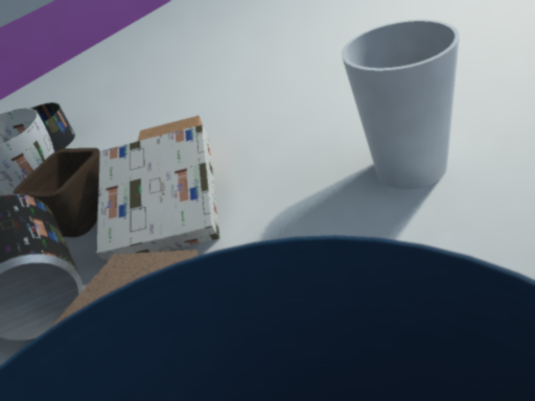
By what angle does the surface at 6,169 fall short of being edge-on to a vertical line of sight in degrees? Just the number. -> 6
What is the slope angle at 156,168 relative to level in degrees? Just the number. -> 21
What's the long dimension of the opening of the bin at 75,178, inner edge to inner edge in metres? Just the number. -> 0.06
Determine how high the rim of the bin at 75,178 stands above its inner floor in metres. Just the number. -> 0.04
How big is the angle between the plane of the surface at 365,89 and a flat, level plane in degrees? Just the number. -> 83
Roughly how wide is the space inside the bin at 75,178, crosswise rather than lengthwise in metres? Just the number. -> 0.05
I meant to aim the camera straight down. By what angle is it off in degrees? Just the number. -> 54
